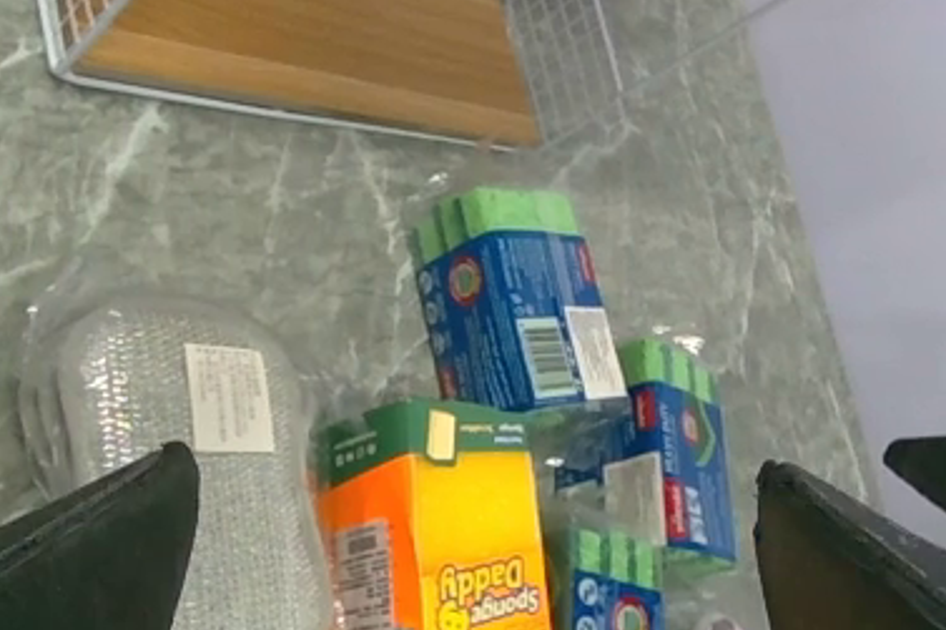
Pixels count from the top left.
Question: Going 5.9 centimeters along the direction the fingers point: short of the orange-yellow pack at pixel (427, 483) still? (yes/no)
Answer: yes

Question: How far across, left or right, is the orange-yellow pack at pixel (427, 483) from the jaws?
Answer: Just about 2.9 centimeters left.

